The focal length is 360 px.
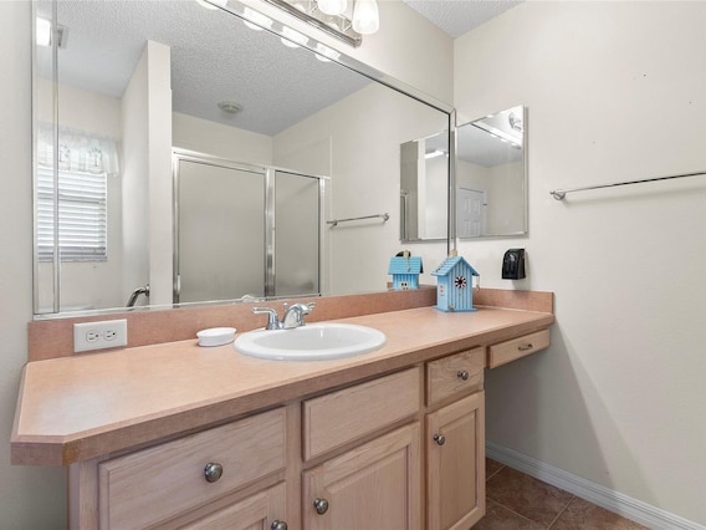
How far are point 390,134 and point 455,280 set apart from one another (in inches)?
32.7

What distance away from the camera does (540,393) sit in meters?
1.79

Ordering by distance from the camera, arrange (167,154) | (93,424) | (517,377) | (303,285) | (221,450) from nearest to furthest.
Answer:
(93,424), (221,450), (167,154), (303,285), (517,377)

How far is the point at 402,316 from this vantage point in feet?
5.51

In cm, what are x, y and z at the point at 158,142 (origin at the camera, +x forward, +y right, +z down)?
(118, -63, -40)

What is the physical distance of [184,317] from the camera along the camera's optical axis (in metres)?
1.19

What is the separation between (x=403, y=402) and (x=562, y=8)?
1.94 metres

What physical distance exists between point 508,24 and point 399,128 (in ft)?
2.61

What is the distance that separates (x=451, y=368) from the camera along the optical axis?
120 cm

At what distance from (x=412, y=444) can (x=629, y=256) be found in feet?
3.95

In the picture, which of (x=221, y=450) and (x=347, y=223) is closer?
(x=221, y=450)

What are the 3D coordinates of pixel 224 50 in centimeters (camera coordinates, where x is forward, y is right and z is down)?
(131, -46, -77)

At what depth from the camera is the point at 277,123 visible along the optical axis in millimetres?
1429

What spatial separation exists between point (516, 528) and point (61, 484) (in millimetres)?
1603

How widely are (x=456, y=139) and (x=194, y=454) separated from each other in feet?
6.66

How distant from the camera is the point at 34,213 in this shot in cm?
98

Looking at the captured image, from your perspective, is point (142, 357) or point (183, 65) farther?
point (183, 65)

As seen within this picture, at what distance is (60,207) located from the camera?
1.02 metres

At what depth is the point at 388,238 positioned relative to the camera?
6.08 feet

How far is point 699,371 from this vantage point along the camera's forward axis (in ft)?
4.34

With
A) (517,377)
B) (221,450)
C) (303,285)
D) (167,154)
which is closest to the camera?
(221,450)

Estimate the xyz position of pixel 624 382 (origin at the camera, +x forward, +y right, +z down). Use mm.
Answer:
(1512, 1160, 502)

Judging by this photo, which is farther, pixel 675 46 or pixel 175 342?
pixel 675 46
